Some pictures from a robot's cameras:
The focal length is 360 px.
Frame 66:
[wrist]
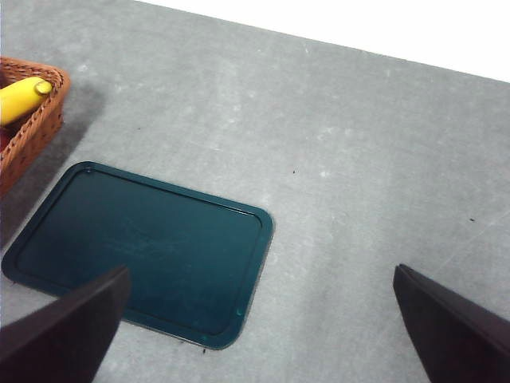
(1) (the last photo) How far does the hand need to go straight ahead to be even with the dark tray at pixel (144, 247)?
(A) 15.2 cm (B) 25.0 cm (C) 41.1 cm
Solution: B
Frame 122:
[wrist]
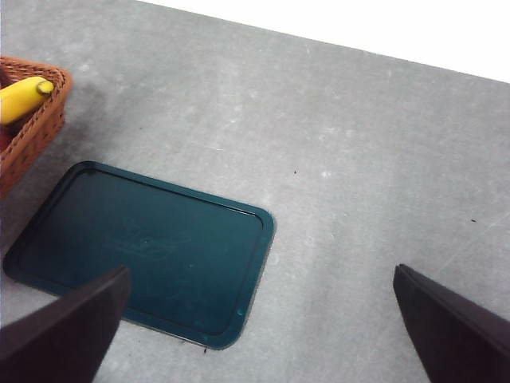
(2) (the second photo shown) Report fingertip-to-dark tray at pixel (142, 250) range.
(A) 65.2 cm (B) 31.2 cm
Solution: B
